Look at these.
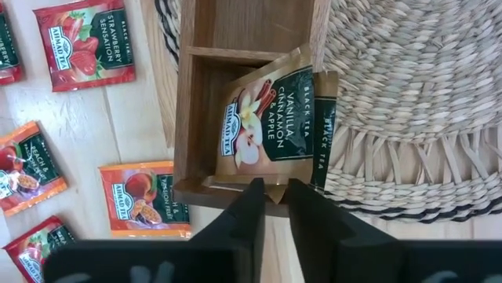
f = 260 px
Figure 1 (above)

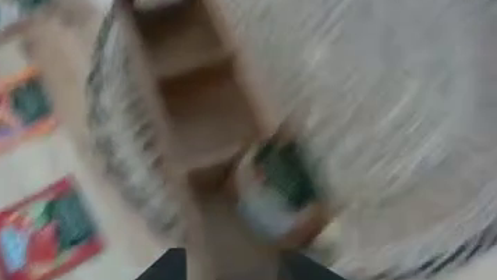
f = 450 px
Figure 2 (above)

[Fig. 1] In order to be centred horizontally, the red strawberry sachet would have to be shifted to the right.
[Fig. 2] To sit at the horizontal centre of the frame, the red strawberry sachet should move right.
